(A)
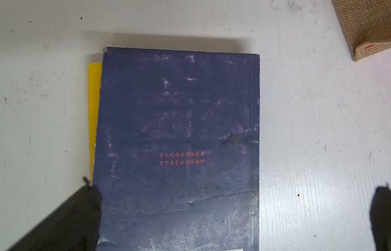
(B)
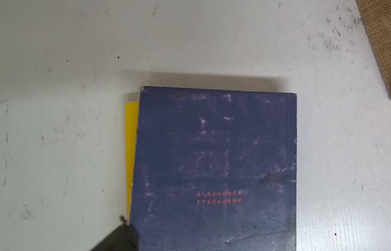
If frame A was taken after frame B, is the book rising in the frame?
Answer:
yes
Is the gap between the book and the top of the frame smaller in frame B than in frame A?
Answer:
no
